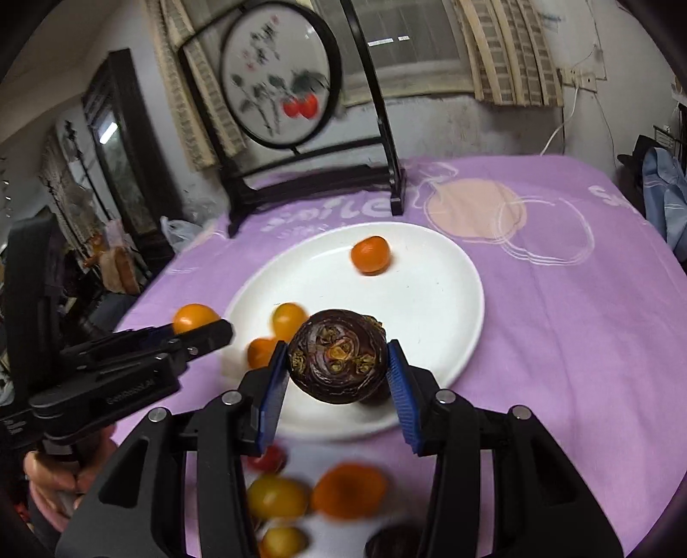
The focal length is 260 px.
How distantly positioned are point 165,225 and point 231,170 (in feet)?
2.639

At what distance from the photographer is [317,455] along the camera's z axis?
165 mm

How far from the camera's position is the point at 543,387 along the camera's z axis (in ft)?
0.471

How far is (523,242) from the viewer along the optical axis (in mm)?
255

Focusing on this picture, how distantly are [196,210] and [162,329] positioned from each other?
151.2cm

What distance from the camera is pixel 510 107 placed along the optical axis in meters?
0.675

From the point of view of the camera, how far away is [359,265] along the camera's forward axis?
0.285 metres

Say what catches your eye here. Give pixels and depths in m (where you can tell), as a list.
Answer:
- white plate [430,292]: 0.246 m
- dark water chestnut [337,361]
- round painted screen [275,86]: 0.352 m
- purple tablecloth [558,322]: 0.173 m

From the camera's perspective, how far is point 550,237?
0.242 m

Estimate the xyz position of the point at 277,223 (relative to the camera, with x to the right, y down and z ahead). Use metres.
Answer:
(-0.119, -0.106, 0.479)

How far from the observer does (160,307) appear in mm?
373

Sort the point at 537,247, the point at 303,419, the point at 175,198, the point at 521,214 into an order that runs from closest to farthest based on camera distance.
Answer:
1. the point at 303,419
2. the point at 537,247
3. the point at 521,214
4. the point at 175,198

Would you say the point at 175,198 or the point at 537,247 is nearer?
the point at 537,247

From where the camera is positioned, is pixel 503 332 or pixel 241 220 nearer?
pixel 503 332

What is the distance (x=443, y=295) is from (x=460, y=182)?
0.258 meters

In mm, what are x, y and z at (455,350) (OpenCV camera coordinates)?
(84, 51, 175)

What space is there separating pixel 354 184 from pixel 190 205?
137.1cm

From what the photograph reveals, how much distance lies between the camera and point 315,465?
6.29 inches
